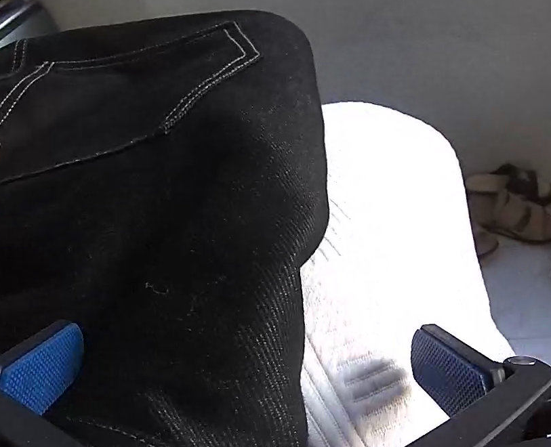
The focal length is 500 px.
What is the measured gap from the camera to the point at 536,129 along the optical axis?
1248 millimetres

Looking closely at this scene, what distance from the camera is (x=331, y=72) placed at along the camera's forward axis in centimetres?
125.9

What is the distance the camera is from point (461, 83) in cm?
121.0

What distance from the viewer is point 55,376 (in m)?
0.11

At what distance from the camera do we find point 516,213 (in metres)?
1.28

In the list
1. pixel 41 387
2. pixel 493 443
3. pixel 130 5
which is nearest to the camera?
pixel 493 443

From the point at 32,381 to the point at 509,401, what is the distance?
0.320ft

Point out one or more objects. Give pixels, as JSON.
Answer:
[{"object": "cover", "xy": [394, 224]}, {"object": "pants", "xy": [110, 177]}]

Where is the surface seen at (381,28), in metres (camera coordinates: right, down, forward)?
(0.264, -0.472, 1.149)

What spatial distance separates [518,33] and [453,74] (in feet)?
0.67

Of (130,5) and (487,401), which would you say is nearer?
(487,401)

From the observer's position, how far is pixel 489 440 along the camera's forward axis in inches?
2.62

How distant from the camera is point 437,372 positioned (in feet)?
0.37

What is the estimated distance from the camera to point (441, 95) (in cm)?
124.6

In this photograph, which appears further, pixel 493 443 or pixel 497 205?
pixel 497 205

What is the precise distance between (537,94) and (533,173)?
26.1 centimetres

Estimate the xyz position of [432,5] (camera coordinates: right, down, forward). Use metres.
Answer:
(0.380, -0.515, 1.084)

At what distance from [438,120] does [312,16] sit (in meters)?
0.44
